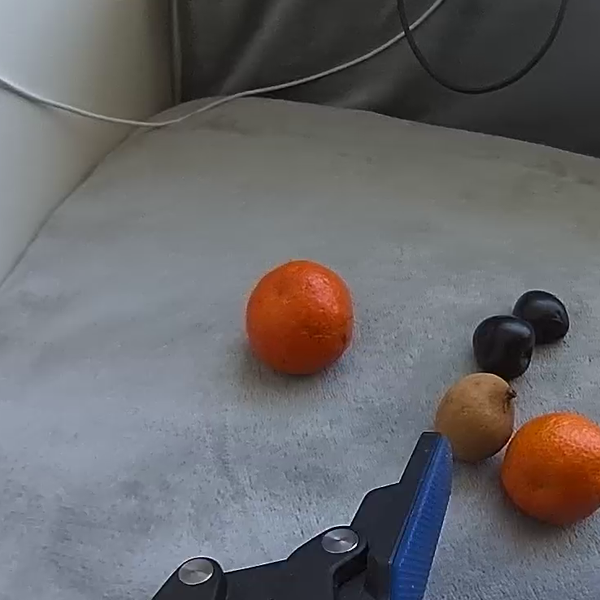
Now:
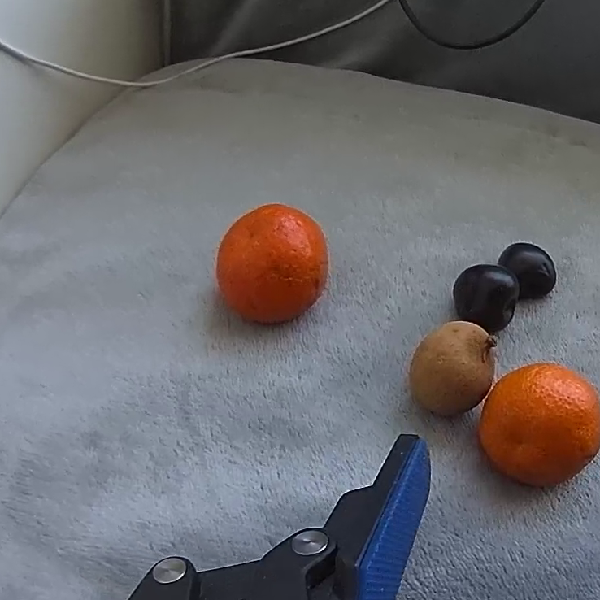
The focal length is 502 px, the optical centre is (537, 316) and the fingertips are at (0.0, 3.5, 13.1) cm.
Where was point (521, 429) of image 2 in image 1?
[542, 475]
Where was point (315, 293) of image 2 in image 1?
[343, 346]
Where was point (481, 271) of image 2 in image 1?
[498, 322]
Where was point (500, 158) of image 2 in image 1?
[509, 199]
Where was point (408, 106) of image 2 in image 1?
[418, 147]
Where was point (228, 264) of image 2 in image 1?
[257, 320]
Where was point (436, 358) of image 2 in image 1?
[461, 410]
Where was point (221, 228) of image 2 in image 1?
[246, 283]
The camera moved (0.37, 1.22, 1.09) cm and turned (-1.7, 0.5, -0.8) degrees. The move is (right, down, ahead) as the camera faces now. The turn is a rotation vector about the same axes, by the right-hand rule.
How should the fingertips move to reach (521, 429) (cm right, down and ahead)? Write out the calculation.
In image 1: (542, 475)
Lens distortion: too large to triangulate
Depth ≈ 13.2 cm
Right of the camera = (x - centre x) × depth / focal length = (521 - 537) × 13.2 / 502 = -0.4 cm
Down from the camera = (y - centre y) × depth / focal length = (429 - 316) × 13.2 / 502 = 3.0 cm
Offset = (right, down, depth) - fingertips = (-0.4, 3.0, 13.2) - (0.0, 3.5, 13.1) = (-0.4, -0.5, 0.1) cm
Between the fingers? yes
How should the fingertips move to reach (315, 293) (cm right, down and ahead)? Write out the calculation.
In image 1: (343, 346)
Lens distortion: too large to triangulate
Depth ≈ 15.4 cm
Right of the camera ≈ -7.3 cm
Down from the camera ≈ -0.8 cm
Offset = (right, down, depth) - fingertips = (-7.3, -0.8, 15.4) - (0.0, 3.5, 13.1) = (-7.3, -4.3, 2.3) cm
Between the fingers? no
